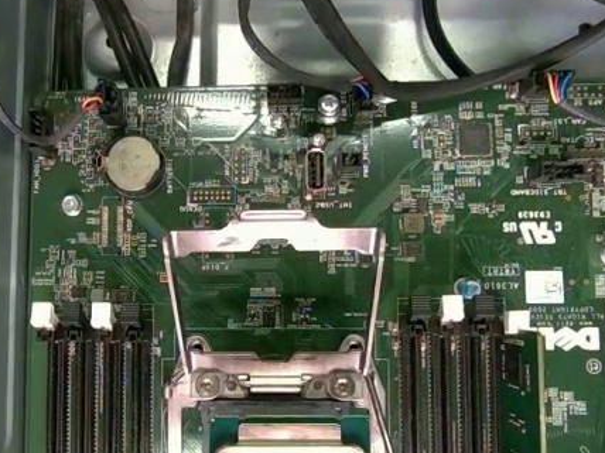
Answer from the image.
(1) Is the point at (232, 120) nearer the camera than the point at (208, 424), or is it the reverse?
Solution: point at (208, 424)
(2) From the viewpoint of this shot, is the point at (30, 67) under 40 cm away? Return a boolean.
Solution: True
(3) Please report the distance between the lens and the point at (40, 105). (Unit: centimeters)
Solution: 20.4
(4) If you stretched a string from the point at (232, 120) straight to the point at (101, 112), how long would it be? (Unit: centimeters)
Solution: 4.7
(5) Tell me how far into the scene the point at (101, 112) sits, measured from the camera. (Unit: centimeters)
Solution: 19.3
(6) what depth is the point at (542, 195) at
(Unit: centimeters)
Solution: 20.7
(7) From this vantage point, how far off is the point at (159, 401)? (Unit: centimeters)
Solution: 19.1
(8) Estimate the distance that separates the point at (542, 195) and the point at (159, 401). (Unit: centimeters)
Solution: 15.4
